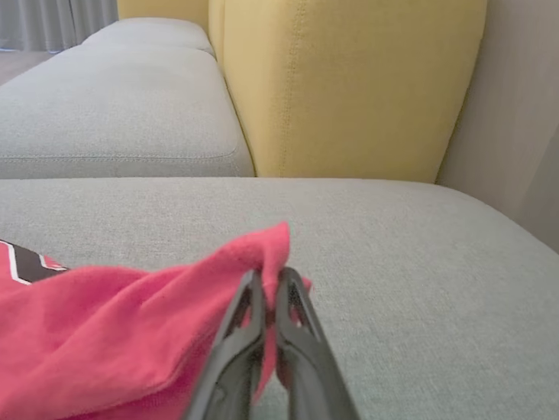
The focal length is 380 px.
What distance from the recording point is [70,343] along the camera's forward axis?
0.113 metres

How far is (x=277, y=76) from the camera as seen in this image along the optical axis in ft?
1.894

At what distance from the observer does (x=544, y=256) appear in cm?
38.7

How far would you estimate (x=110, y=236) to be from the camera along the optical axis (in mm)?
314

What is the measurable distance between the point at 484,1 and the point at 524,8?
51mm

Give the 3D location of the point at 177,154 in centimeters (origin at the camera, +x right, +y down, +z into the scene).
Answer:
(-16.7, -9.0, 62.1)

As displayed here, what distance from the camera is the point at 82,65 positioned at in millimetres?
985

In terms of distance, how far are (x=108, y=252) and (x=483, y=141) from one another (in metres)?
0.559

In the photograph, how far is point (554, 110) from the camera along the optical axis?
48.7cm

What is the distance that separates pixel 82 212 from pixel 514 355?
0.369 metres

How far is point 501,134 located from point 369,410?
50.1 centimetres

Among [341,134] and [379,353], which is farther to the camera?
[341,134]

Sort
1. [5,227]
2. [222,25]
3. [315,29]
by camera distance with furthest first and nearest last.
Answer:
[222,25] > [315,29] > [5,227]

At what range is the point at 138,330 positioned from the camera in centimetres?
11.6

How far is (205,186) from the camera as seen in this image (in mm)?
434

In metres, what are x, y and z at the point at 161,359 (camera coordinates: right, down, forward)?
(-0.036, 0.045, 0.109)

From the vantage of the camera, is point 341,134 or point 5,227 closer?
point 5,227

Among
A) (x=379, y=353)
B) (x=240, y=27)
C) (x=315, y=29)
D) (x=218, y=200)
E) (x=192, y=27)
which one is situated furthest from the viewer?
(x=192, y=27)

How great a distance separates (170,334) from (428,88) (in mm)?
581

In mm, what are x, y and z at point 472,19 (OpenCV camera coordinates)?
(268, -264, 555)

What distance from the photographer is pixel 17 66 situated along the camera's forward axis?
2753 millimetres

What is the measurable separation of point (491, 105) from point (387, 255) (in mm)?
382

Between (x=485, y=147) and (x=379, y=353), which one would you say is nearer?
(x=379, y=353)
